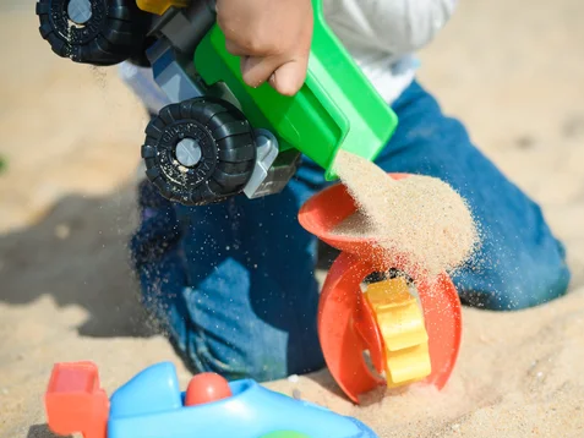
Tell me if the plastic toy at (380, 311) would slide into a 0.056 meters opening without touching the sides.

Nope

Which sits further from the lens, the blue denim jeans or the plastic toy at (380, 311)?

The blue denim jeans

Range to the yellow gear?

~1.045 meters

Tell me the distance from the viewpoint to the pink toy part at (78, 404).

~0.904 meters

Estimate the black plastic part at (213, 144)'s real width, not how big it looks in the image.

~0.094 meters

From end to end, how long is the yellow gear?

~0.091 meters

